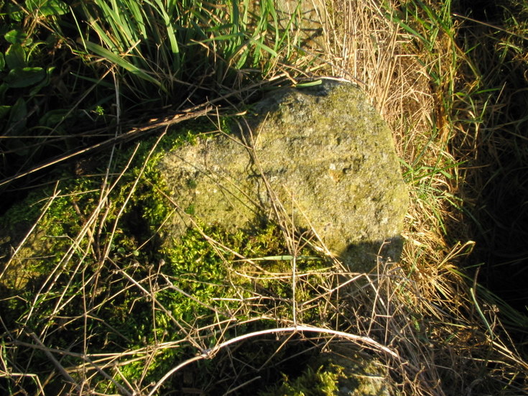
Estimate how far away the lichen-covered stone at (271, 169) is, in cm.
50.9
